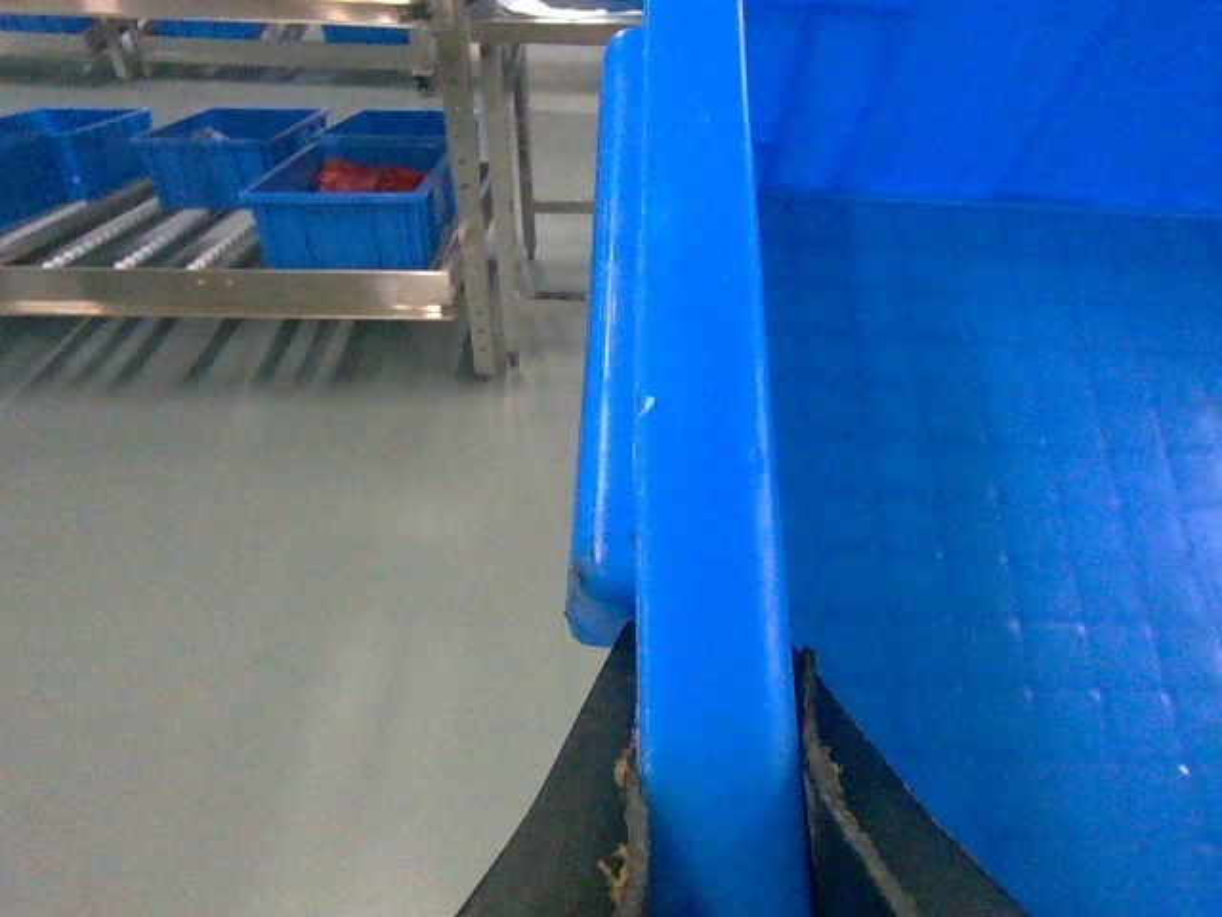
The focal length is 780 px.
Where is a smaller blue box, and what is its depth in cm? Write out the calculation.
Position in the image: (312, 230)
Opposite edges: (245, 203), (447, 203)
Size in pixels = 447 - 245 = 202 px
Real size ≈ 36.6 cm
Distance from the camera = focal length · real size / size in pixels = 780 · 36.6 / 202 = 141.3 cm
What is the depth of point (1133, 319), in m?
0.29
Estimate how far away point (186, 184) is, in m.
1.75
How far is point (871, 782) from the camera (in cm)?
7.0
